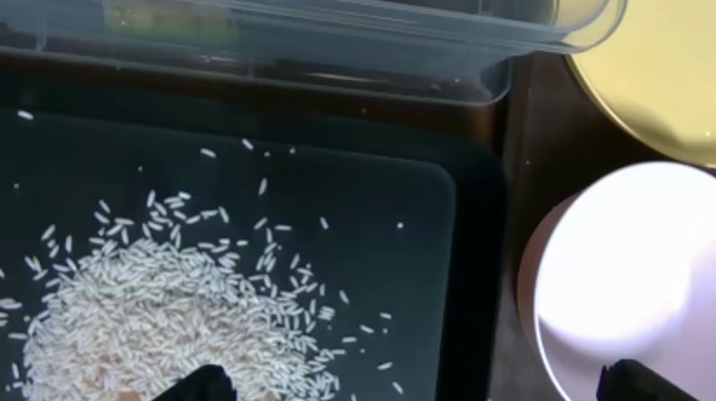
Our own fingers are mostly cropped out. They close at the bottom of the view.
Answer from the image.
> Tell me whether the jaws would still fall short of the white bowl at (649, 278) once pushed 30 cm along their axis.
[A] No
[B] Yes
A
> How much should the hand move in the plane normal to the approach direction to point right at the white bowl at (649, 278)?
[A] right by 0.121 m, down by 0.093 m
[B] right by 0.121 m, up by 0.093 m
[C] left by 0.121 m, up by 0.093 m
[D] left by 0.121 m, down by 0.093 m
A
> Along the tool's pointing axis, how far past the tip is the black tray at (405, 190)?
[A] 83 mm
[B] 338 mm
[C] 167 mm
C
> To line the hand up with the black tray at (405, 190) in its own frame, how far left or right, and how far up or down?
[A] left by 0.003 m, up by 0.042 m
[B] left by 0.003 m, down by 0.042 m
B
